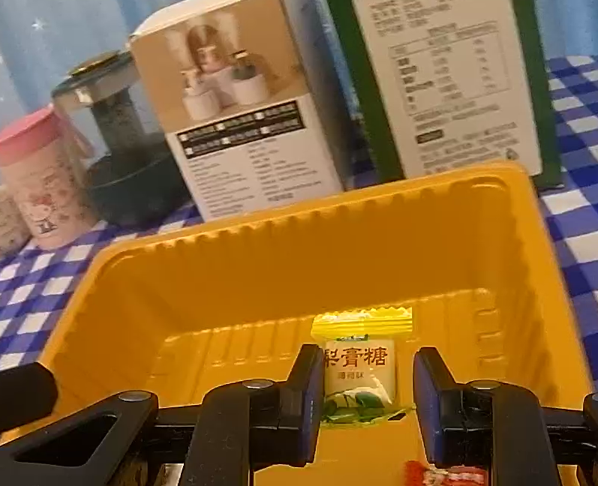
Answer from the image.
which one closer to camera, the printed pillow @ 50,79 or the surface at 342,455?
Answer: Not visible.
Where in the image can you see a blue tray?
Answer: Blue tray not visible.
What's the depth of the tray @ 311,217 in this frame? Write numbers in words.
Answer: Three hundred eleven millimetres.
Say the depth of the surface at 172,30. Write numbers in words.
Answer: Four hundred twelve millimetres.
